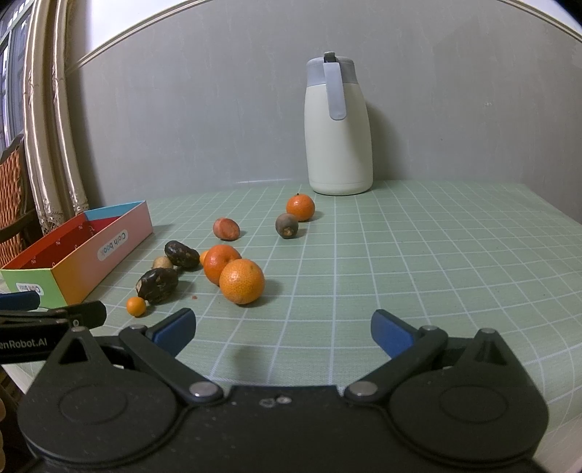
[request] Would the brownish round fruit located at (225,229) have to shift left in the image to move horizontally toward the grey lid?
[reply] no
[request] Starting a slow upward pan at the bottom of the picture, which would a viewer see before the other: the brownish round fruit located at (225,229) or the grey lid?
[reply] the brownish round fruit
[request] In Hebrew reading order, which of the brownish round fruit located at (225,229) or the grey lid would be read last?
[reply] the brownish round fruit
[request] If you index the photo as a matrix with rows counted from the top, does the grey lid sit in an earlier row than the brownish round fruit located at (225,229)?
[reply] yes
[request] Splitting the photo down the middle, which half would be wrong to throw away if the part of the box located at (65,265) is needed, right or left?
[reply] left
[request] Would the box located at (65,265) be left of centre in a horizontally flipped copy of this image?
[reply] no
